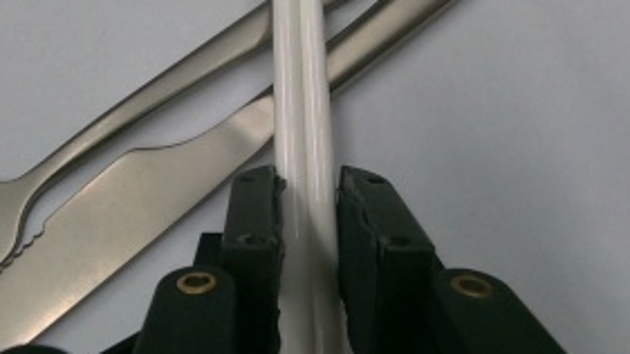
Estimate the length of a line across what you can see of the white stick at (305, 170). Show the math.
True size ≈ 1.1 cm
Edges: (277, 172), (335, 168)
Size in the image = √((335 − 277)² + (172 − 168)²) = 58 px
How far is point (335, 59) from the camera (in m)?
0.114
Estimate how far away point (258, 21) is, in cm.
11.4
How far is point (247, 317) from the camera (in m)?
0.067
